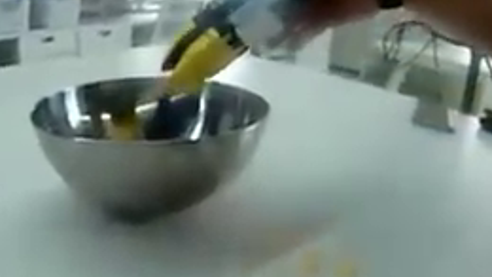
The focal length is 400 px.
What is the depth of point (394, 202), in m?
0.375
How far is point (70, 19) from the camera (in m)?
2.300
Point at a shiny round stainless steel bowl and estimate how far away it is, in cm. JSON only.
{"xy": [158, 166], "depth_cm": 25.3}
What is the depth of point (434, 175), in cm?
44.4
